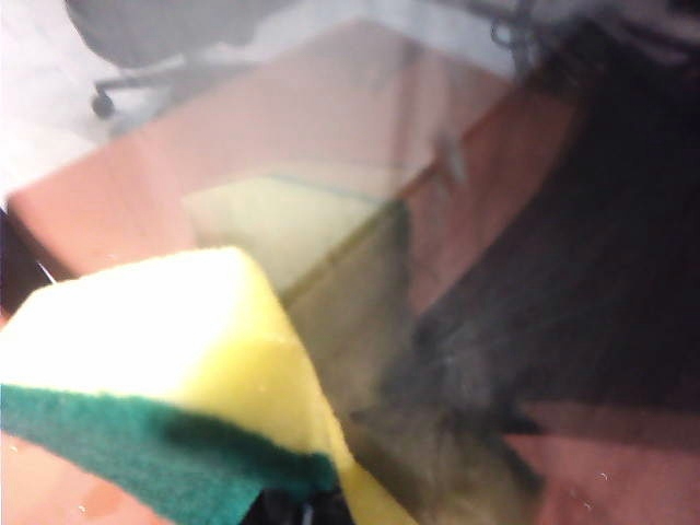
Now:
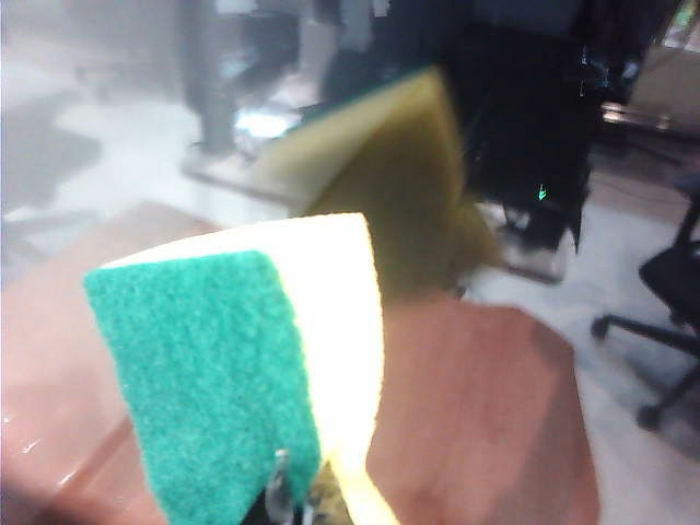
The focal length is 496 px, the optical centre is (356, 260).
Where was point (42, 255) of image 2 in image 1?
[216, 67]
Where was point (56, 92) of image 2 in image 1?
out of view
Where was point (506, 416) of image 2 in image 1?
out of view
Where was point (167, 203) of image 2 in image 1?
[369, 23]
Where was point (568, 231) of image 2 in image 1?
out of view
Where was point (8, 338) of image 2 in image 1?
[167, 161]
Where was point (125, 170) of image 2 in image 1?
out of view
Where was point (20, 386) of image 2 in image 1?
[175, 224]
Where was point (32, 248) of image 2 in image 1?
[205, 56]
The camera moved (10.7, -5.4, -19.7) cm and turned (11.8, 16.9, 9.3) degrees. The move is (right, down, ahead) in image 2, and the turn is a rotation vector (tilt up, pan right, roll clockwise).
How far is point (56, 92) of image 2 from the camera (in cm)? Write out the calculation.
Same point in image 1: out of view, so can't triangulate
Depth by eye ≈ 64.4 cm
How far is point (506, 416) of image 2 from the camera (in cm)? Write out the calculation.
Same point in image 1: out of view, so can't triangulate
Depth by eye ≈ 59.2 cm
